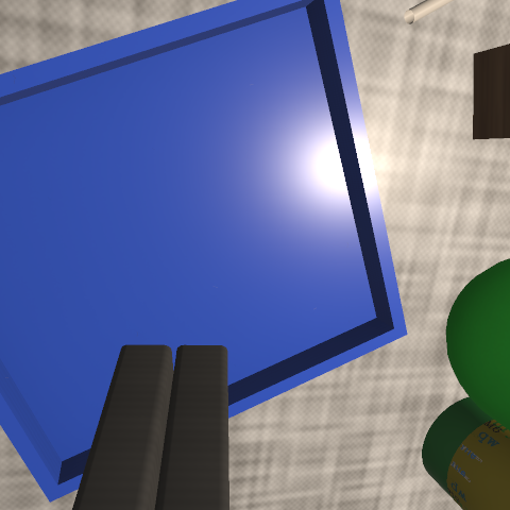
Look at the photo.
Does aligning the hand with the tray located at <145, 217> involve moving right?
no
Looking at this frame, how far are the fingertips from the spot at pixel <266, 149>? (in inches) Leave out the unit.
3.0
If the jaws kept going straight ahead, would they pass within 0.87 inches of the spot at pixel <310, 321>?
no
Gripper-to-spot at pixel <347, 481> alignment offset, please. (in inches)
right: 2.6, down: 4.3
As viewed from the wrist camera, by how much is the tray located at <145, 217> above or below the gripper's line? (in inches)
up: 0.6
gripper pushed 3 inches where it points... still short of the tray located at <145, 217>?
no
tcp to the spot at pixel <310, 321> along the approach axis, how far
(in inches) Leave out the unit.
2.1
